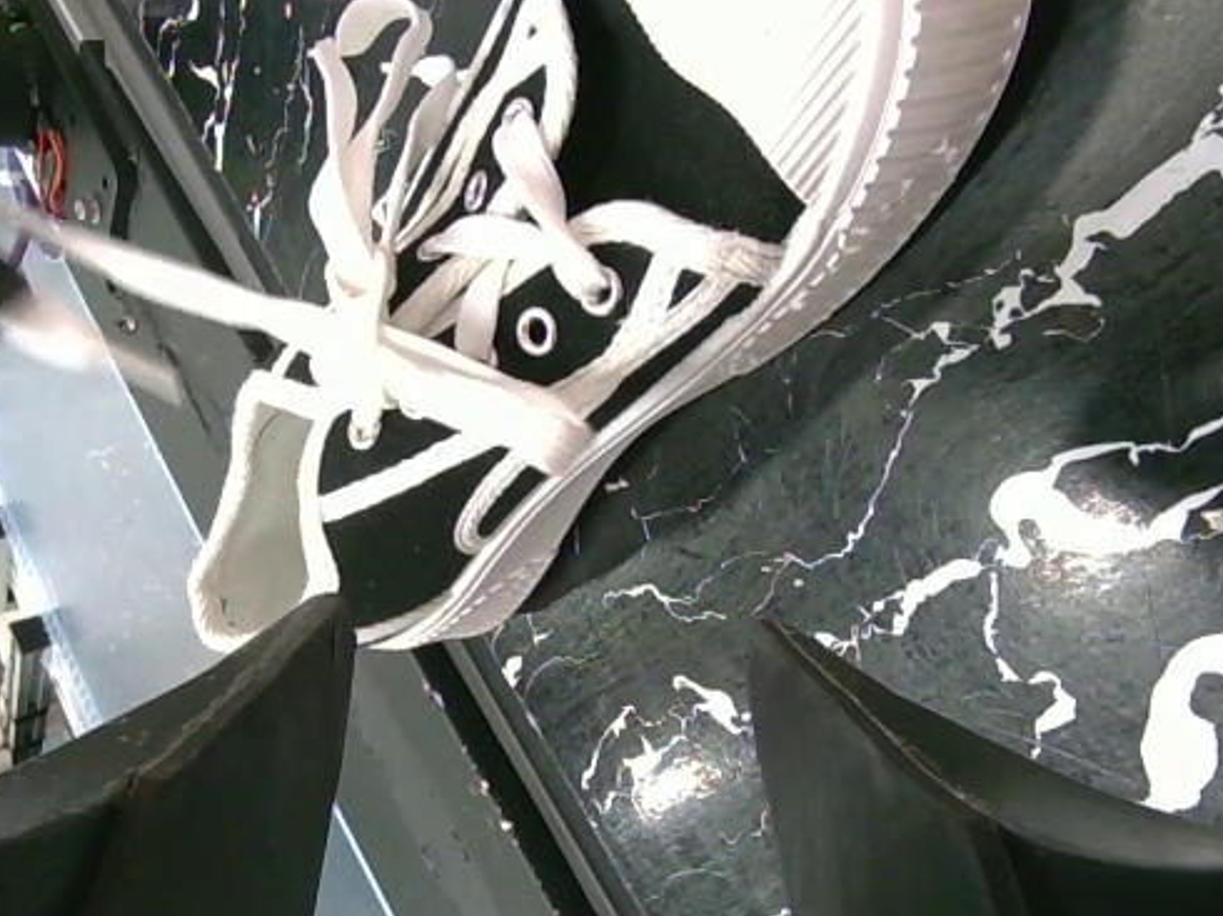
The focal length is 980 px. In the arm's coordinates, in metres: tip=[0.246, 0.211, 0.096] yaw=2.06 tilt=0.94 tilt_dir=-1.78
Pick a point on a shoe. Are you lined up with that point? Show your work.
Shoe: pixel (717, 106)
Where the gripper would land if lowered straight down: (847, 507)
Error right in the picture ≈ -0.004 m
Error up in the picture ≈ 0.077 m
Picture right, in the arm's axes = (cos(yaw), sin(yaw)) = (cos(2.06), sin(2.06)) = (-0.470, 0.883)
Picture up, in the arm's axes = (-sin(yaw), cos(yaw)) = (-0.883, -0.470)
Move = error right * picture right + error up * picture up = -0.004 * (-0.470, 0.883) + 0.077 * (-0.883, -0.470) = (-0.066, -0.040) m
Target = tip + move = (0.246, 0.211) + (-0.066, -0.040) = (0.180, 0.171) m
Length of the move = sqrt((-0.066)^2 + (-0.040)^2) = 0.077 m
Lined up (within 0.02 m)? 0.077 >= 0.02, so no
